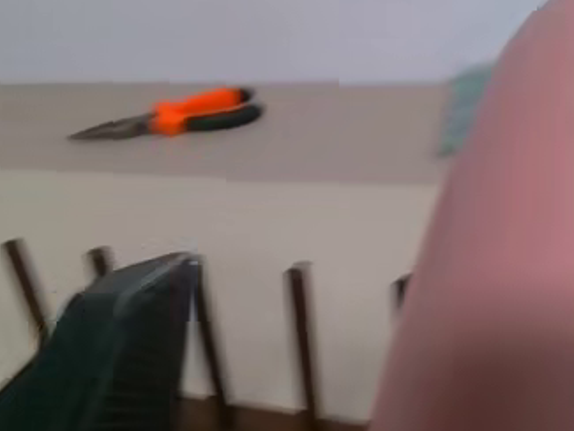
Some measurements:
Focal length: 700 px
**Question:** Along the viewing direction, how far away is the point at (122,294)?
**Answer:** About 0.079 metres

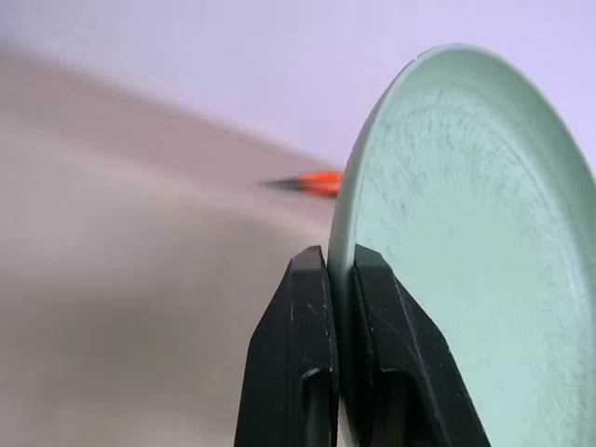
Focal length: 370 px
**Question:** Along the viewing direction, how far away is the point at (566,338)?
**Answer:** About 0.180 metres

